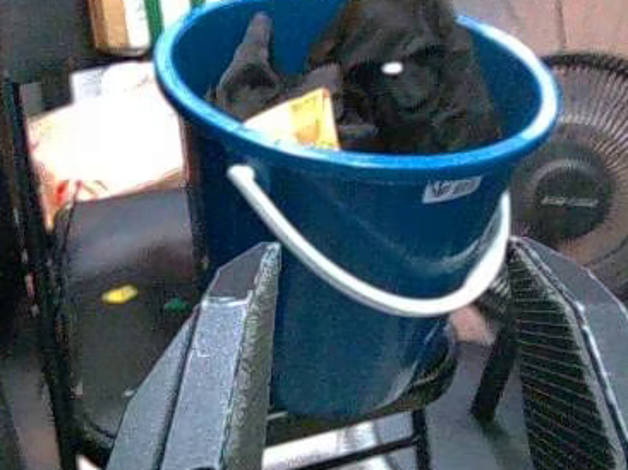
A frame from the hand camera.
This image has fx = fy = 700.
**Which has the lower depth value, the surface at 127,307 or the bucket at 354,232?**
bucket at 354,232

